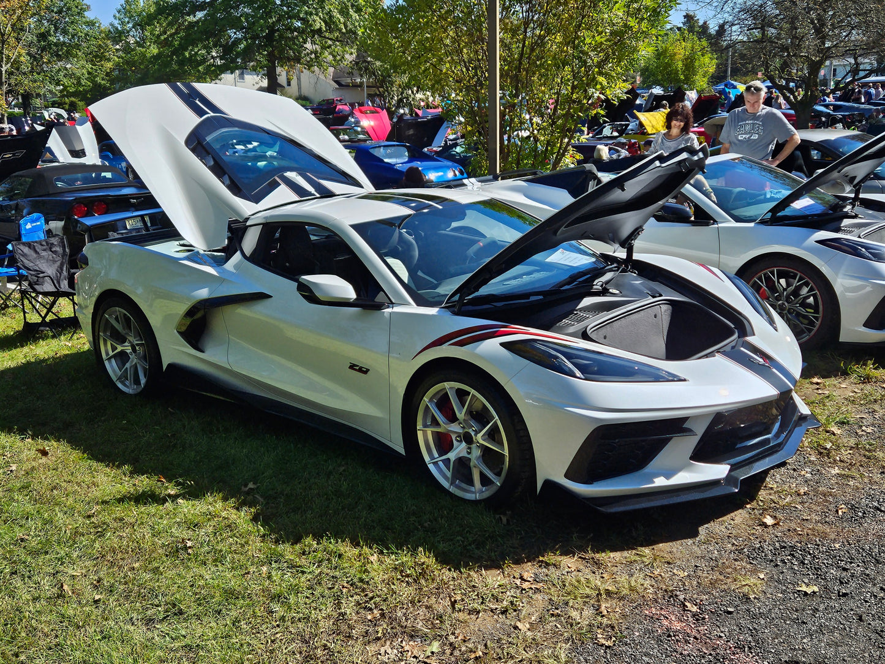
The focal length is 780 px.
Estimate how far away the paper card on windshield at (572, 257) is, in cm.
449.6
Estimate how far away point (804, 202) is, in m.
6.188
